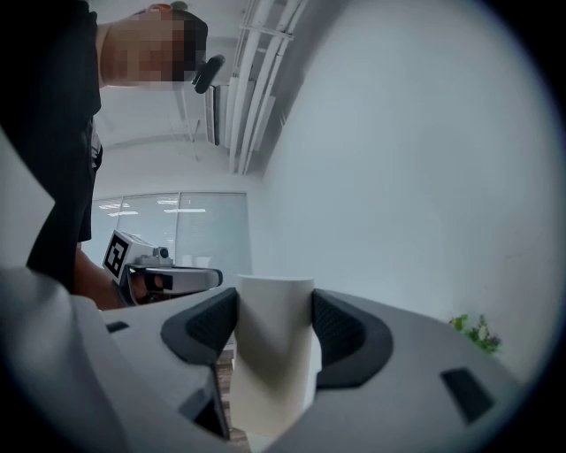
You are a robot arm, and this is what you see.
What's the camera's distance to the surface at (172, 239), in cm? 161.3 centimeters
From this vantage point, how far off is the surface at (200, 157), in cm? 208.1 centimeters
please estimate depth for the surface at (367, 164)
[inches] 21.0 inches
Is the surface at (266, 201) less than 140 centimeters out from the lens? no
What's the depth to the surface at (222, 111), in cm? 125.4 centimeters
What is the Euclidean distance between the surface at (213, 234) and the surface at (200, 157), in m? 1.484 meters
